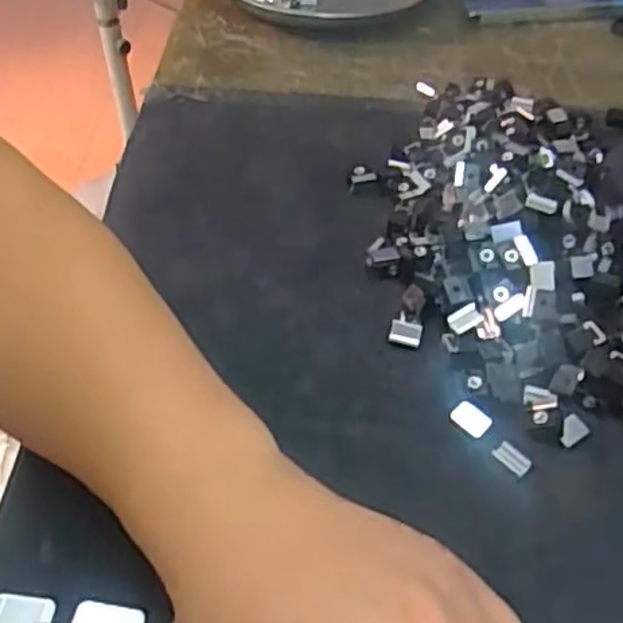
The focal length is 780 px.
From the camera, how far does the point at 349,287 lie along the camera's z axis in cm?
45.3

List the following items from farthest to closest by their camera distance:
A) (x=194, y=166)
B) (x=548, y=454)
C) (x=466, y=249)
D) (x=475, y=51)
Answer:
(x=475, y=51)
(x=194, y=166)
(x=466, y=249)
(x=548, y=454)

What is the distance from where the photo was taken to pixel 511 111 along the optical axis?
580 mm

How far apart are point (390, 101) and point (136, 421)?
1.256 ft

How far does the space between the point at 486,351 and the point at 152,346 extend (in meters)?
0.177

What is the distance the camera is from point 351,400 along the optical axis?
0.401 m

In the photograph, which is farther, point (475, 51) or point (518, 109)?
point (475, 51)

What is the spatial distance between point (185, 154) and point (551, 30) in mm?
385

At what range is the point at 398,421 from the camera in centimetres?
39.7

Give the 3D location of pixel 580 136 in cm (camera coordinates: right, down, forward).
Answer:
(19.5, -12.7, 54.8)

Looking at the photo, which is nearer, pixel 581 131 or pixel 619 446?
pixel 619 446

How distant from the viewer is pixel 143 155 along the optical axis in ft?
1.794

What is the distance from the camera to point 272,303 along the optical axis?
1.438 feet

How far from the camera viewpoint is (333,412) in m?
0.396

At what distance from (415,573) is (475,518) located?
10.8cm

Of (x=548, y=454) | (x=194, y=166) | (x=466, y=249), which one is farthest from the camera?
(x=194, y=166)

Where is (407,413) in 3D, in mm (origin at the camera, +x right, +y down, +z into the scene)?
(48, 49, 399)

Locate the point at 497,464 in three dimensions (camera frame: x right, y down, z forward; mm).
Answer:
(87, 70, 378)

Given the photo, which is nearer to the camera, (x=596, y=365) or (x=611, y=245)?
(x=596, y=365)

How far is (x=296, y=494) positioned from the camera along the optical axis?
289mm

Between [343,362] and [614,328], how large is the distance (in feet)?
0.462

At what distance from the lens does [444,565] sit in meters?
0.279

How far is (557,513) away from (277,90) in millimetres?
384
